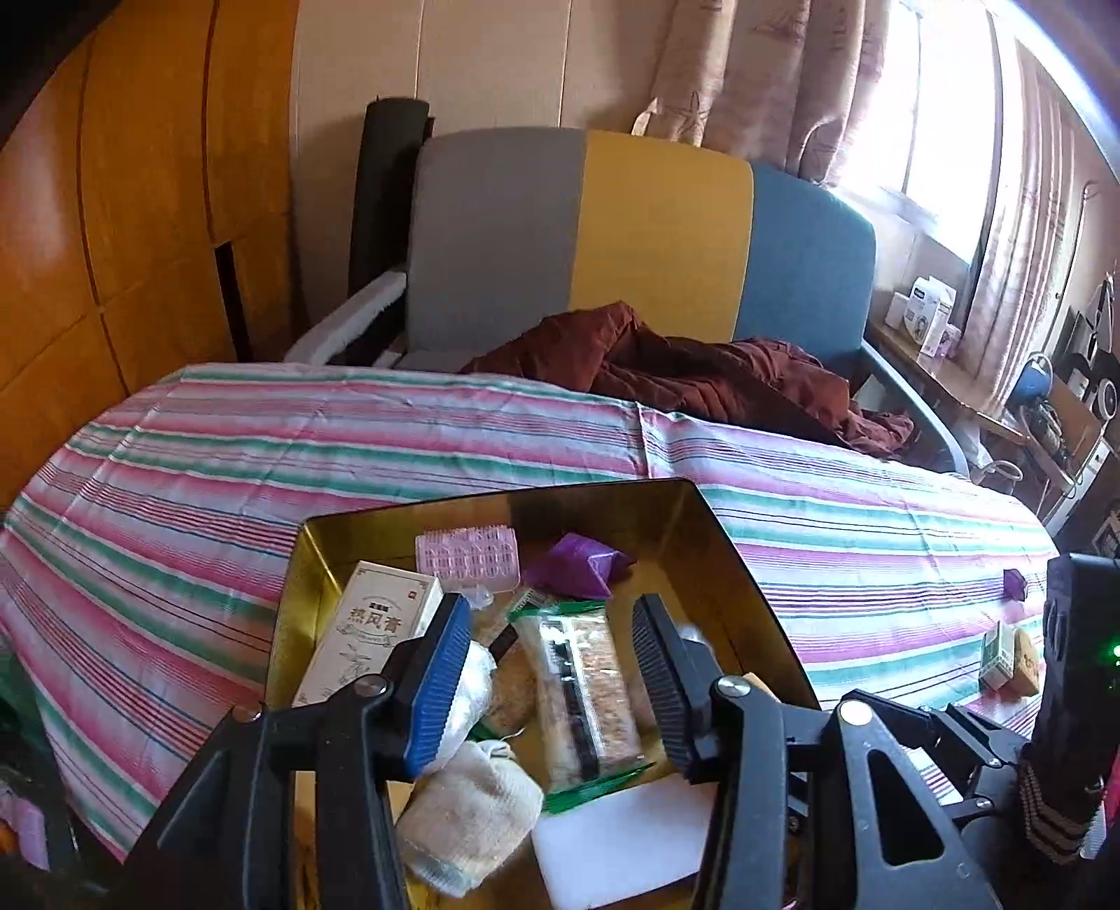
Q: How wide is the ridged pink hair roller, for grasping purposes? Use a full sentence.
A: Width-wise, the ridged pink hair roller comes in at 42 mm.
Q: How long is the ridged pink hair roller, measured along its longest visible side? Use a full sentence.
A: Tip to tip, the ridged pink hair roller measures about 65 mm.
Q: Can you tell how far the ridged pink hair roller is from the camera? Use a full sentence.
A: Measured from the camera, the ridged pink hair roller is 265 mm away.
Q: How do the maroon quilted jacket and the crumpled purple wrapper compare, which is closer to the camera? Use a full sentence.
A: Measured from the camera, the closer of the maroon quilted jacket and the crumpled purple wrapper is the crumpled purple wrapper.
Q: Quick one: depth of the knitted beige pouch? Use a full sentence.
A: Seen from the camera, the knitted beige pouch lies at a depth of 138 mm.
